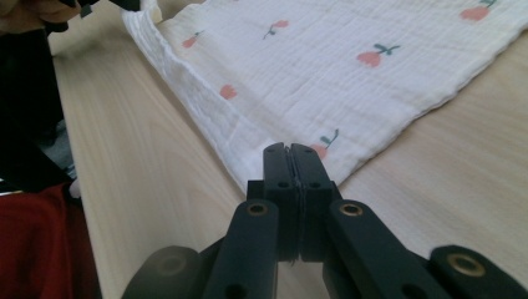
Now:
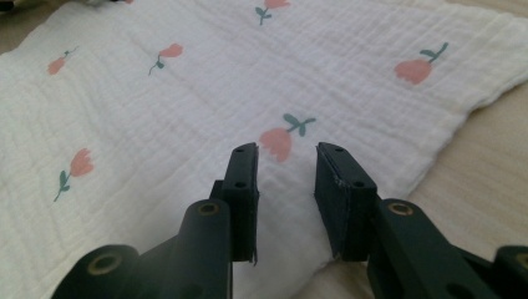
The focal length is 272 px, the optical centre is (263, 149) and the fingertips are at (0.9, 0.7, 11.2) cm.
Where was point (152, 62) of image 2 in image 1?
[265, 32]
